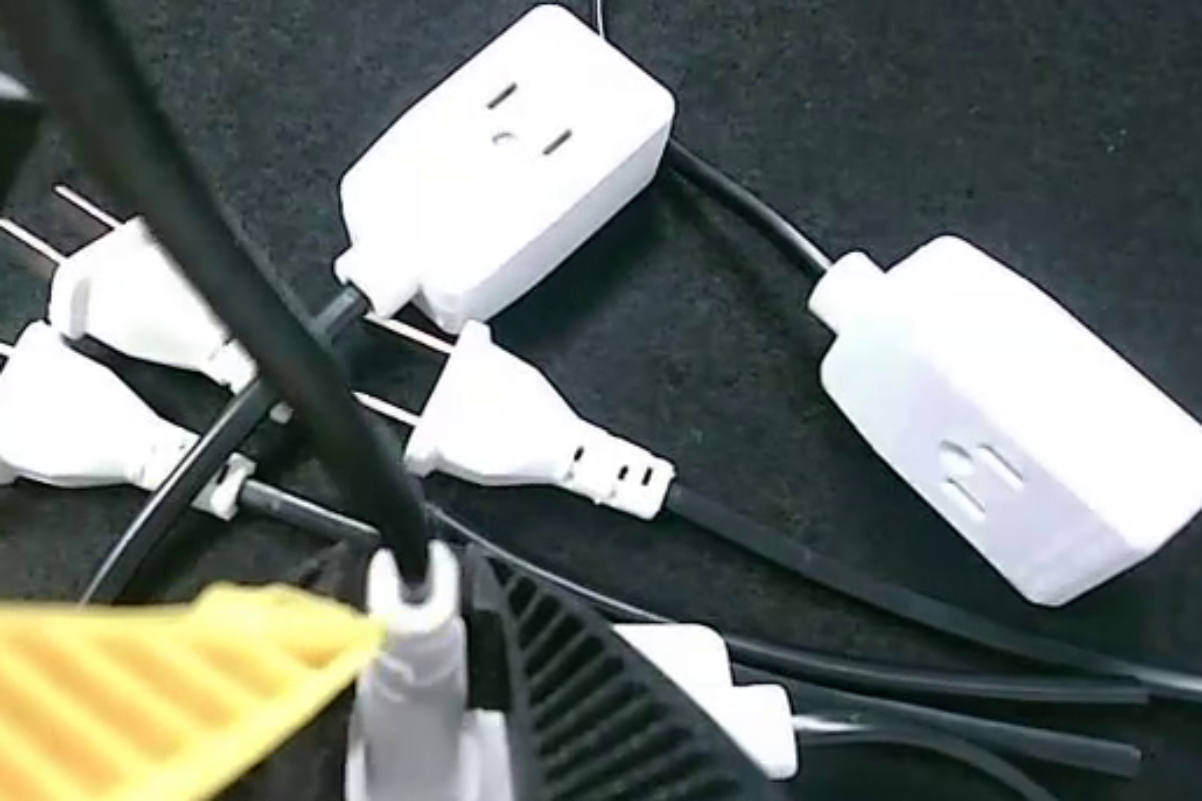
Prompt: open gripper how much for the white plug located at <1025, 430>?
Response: approximately 3.1 centimetres

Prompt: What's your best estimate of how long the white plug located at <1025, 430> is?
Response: approximately 5.6 centimetres

